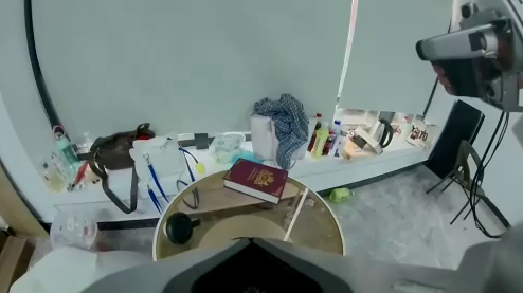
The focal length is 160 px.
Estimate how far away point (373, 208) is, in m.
1.09
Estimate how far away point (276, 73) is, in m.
0.74
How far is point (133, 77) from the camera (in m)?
0.62
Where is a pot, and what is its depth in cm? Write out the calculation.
Location: (181, 226)
Edge pixels: (172, 243), (187, 214)
Span in pixels = √((187 - 172)² + (243 - 214)²) = 33 px
Actual span ≈ 9.3 cm
Depth = focal length · actual span / span in pixels = 160 · 9.3 / 33 = 45.1 cm
